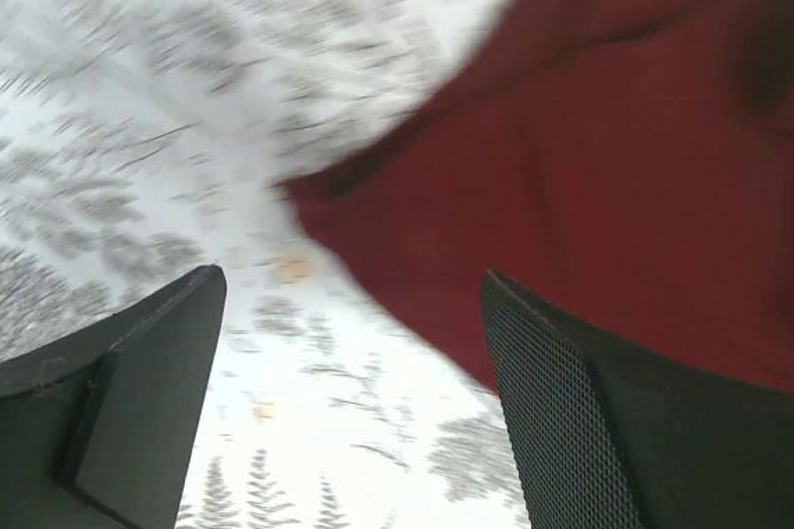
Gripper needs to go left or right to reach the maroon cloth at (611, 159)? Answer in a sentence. To center on the maroon cloth at (611, 159), the arm must translate right.
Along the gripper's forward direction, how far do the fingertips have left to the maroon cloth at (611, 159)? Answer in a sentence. The gripper's remaining advance to be level with the maroon cloth at (611, 159) is 3.3 in.
